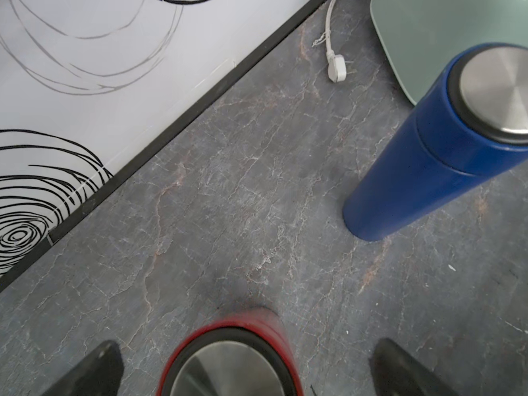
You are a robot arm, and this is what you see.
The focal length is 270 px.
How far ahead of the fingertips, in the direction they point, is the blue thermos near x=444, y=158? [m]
About 0.088 m.

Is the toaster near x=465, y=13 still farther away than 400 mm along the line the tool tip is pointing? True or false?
false

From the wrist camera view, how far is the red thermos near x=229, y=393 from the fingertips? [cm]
Looks like 2.7 cm.

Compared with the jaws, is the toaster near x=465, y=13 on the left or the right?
Right for the toaster near x=465, y=13.

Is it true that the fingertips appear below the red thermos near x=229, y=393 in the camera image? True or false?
False.

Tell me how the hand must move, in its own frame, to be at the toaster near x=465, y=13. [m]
It's 0.219 m to the right, 0.124 m up and 0.253 m forward.

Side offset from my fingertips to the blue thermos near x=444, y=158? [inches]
Around 4.6 in to the right.

